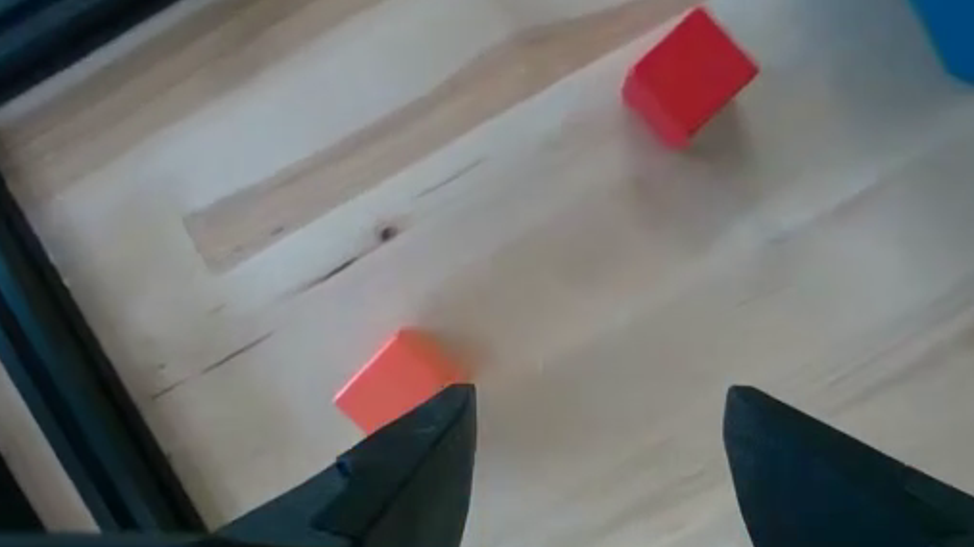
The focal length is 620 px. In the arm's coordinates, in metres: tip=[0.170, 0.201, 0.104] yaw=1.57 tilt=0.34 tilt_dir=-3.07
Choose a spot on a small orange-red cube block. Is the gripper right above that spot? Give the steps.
Small orange-red cube block: at (408, 371)
Spot straight below the gripper: (593, 358)
Error right in the image ≈ -0.060 m
Error up in the image ≈ -0.001 m
Image right, in the arm's axes = (cos(yaw), sin(yaw)) = (cos(1.57), sin(1.57)) = (0.001, 1.000)
Image up, in the arm's axes = (-sin(yaw), cos(yaw)) = (-1.000, 0.001)
Move = error right * image right + error up * image up = -0.060 * (0.001, 1.000) + (-0.001) * (-1.000, 0.001) = (0.001, -0.060) m
Goal = tip + move = (0.170, 0.201) + (0.001, -0.060) = (0.171, 0.141) m
Distance to move = sqrt(0.001^2 + (-0.060)^2) = 0.060 m
Lined up (within 0.02 m)? 0.060 >= 0.02, so no
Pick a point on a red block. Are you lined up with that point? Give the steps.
Red block: at (690, 75)
Spot straight below the gripper: (593, 358)
Error right in the image ≈ 0.031 m
Error up in the image ≈ 0.091 m
Image right, in the arm's axes = (cos(yaw), sin(yaw)) = (cos(1.57), sin(1.57)) = (0.001, 1.000)
Image up, in the arm's axes = (-sin(yaw), cos(yaw)) = (-1.000, 0.001)
Move = error right * image right + error up * image up = 0.031 * (0.001, 1.000) + 0.091 * (-1.000, 0.001) = (-0.091, 0.031) m
Goal = tip + move = (0.170, 0.201) + (-0.091, 0.031) = (0.079, 0.232) m
Distance to move = sqrt((-0.091)^2 + 0.031^2) = 0.096 m
Lined up (within 0.02 m)? 0.096 >= 0.02, so no
